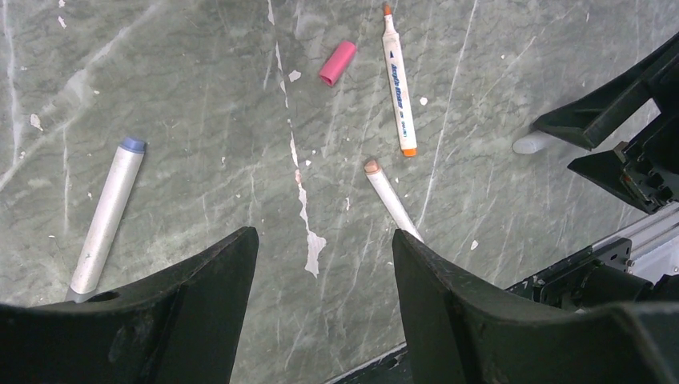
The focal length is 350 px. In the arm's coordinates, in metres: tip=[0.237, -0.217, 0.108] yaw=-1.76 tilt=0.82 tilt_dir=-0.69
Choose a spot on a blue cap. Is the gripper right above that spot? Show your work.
Blue cap: pixel (132, 146)
Where the gripper would land: (261, 192)
Offset right in the picture ≈ -0.075 m
Offset up in the picture ≈ 0.035 m
Picture right, in the arm's axes = (cos(yaw), sin(yaw)) = (cos(-1.76), sin(-1.76)) = (-0.188, -0.982)
Picture up, in the arm's axes = (-sin(yaw), cos(yaw)) = (0.982, -0.188)
Move = offset right * picture right + offset up * picture up = -0.075 * (-0.188, -0.982) + 0.035 * (0.982, -0.188) = (0.048, 0.067) m
New position = tip + move = (0.237, -0.217) + (0.048, 0.067) = (0.285, -0.150) m
Length of the move = sqrt(0.048^2 + 0.067^2) = 0.082 m
Lined up (within 0.02 m)? 0.082 >= 0.02, so no
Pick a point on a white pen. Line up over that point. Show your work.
White pen: pixel (390, 196)
Where the gripper would land: (261, 192)
Offset right in the picture ≈ 0.102 m
Offset up in the picture ≈ -0.009 m
Picture right, in the arm's axes = (cos(yaw), sin(yaw)) = (cos(-1.76), sin(-1.76)) = (-0.188, -0.982)
Picture up, in the arm's axes = (-sin(yaw), cos(yaw)) = (0.982, -0.188)
Move = offset right * picture right + offset up * picture up = 0.102 * (-0.188, -0.982) + (-0.009) * (0.982, -0.188) = (-0.028, -0.098) m
New position = tip + move = (0.237, -0.217) + (-0.028, -0.098) = (0.209, -0.315) m
Length of the move = sqrt((-0.028)^2 + (-0.098)^2) = 0.102 m
Already lined up (within 0.02 m)? 0.102 >= 0.02, so no
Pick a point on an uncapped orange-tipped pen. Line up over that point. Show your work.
Uncapped orange-tipped pen: pixel (398, 80)
Where the gripper would land: (261, 192)
Offset right in the picture ≈ 0.102 m
Offset up in the picture ≈ 0.081 m
Picture right, in the arm's axes = (cos(yaw), sin(yaw)) = (cos(-1.76), sin(-1.76)) = (-0.188, -0.982)
Picture up, in the arm's axes = (-sin(yaw), cos(yaw)) = (0.982, -0.188)
Move = offset right * picture right + offset up * picture up = 0.102 * (-0.188, -0.982) + 0.081 * (0.982, -0.188) = (0.060, -0.115) m
New position = tip + move = (0.237, -0.217) + (0.060, -0.115) = (0.297, -0.332) m
Length of the move = sqrt(0.060^2 + (-0.115)^2) = 0.130 m
Already lined up (within 0.02 m)? 0.130 >= 0.02, so no
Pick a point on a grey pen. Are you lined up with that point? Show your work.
Grey pen: pixel (102, 228)
Where the gripper would land: (261, 192)
Offset right in the picture ≈ -0.094 m
Offset up in the picture ≈ -0.012 m
Picture right, in the arm's axes = (cos(yaw), sin(yaw)) = (cos(-1.76), sin(-1.76)) = (-0.188, -0.982)
Picture up, in the arm's axes = (-sin(yaw), cos(yaw)) = (0.982, -0.188)
Move = offset right * picture right + offset up * picture up = -0.094 * (-0.188, -0.982) + (-0.012) * (0.982, -0.188) = (0.006, 0.095) m
New position = tip + move = (0.237, -0.217) + (0.006, 0.095) = (0.243, -0.122) m
Length of the move = sqrt(0.006^2 + 0.095^2) = 0.095 m
Lined up (within 0.02 m)? 0.095 >= 0.02, so no
